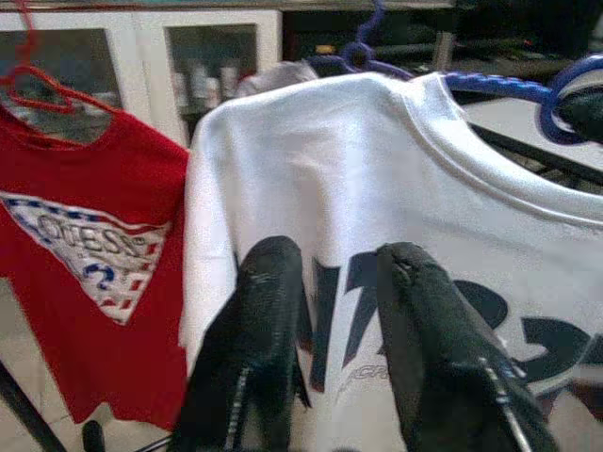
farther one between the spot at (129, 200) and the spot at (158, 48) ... spot at (158, 48)
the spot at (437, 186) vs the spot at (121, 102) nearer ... spot at (437, 186)
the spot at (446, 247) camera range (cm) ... 24.4
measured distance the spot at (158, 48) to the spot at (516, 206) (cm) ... 88.0
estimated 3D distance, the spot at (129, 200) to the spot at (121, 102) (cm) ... 59.8
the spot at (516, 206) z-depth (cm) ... 22.4
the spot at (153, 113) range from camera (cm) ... 92.9
